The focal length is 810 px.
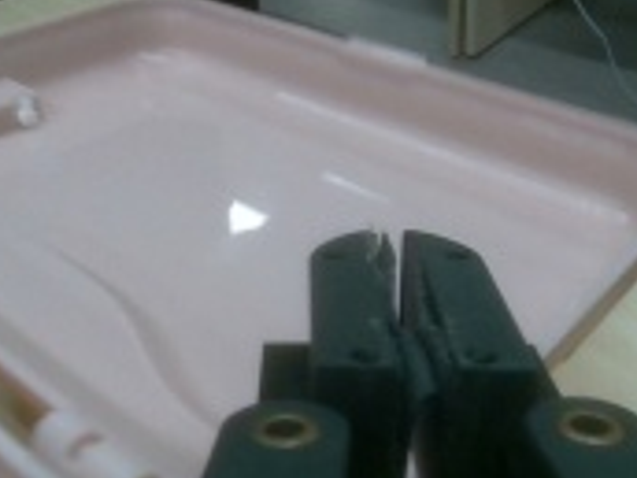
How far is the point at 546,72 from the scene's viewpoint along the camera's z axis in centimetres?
175.1

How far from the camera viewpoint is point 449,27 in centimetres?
177.7

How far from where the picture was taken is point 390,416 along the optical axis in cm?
7.8

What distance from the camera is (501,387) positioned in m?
0.075

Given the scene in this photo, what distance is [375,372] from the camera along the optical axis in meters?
0.078

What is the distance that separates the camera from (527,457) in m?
0.068
